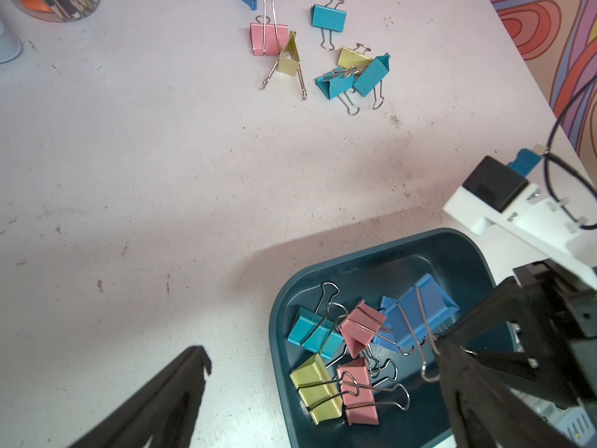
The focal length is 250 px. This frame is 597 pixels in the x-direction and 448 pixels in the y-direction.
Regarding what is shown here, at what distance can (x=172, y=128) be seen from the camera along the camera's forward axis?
0.301 m

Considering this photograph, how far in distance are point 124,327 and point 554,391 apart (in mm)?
327

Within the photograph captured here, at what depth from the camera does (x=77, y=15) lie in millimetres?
310

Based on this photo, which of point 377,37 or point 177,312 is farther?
point 377,37

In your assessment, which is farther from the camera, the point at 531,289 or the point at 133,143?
the point at 133,143

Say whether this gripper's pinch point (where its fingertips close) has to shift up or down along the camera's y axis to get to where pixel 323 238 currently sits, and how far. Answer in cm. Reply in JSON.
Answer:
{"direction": "up", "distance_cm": 3.3}

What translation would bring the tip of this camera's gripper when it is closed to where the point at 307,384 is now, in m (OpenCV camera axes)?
(0.001, 0.098, 0.151)

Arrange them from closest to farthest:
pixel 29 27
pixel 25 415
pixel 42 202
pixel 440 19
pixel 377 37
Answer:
pixel 25 415 → pixel 42 202 → pixel 29 27 → pixel 377 37 → pixel 440 19

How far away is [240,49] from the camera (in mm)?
348

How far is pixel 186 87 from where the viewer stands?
318mm

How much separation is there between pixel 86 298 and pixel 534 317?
0.350 m

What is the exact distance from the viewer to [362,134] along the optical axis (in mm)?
351

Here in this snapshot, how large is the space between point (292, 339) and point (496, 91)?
54.4 centimetres

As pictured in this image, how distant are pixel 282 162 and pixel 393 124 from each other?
18.5 centimetres

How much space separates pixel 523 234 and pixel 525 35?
676mm

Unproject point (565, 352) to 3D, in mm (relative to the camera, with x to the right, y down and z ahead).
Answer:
(155, 70, 132)

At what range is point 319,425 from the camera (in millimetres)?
248

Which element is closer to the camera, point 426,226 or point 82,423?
point 82,423

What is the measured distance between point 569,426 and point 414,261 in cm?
28.1

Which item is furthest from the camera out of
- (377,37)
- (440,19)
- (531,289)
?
(440,19)

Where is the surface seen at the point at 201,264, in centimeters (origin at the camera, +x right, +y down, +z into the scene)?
(-9.8, 3.9, 26.9)

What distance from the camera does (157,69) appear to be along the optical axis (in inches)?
12.48

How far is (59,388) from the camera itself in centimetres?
22.7

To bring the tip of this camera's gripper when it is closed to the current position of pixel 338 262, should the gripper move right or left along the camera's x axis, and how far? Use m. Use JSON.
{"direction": "right", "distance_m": 0.029}

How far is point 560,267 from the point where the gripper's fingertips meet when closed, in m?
0.158

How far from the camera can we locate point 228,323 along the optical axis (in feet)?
0.852

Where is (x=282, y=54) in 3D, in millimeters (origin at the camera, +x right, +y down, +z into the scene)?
(-20, -215, 339)
